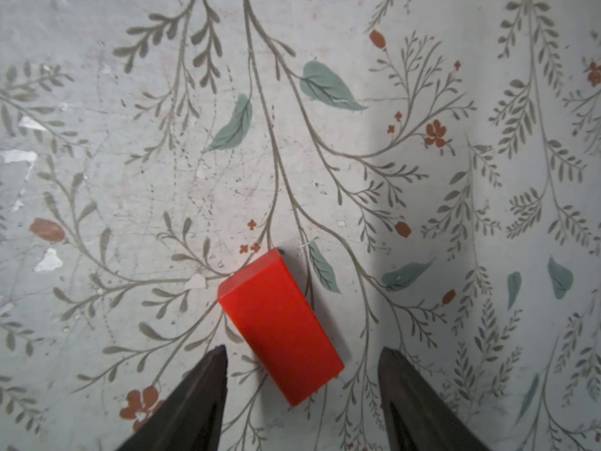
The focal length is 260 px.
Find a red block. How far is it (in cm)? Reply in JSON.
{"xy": [278, 326], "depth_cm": 10.7}
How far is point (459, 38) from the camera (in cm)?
12.6
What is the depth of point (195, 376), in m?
0.08
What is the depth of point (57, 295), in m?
0.10
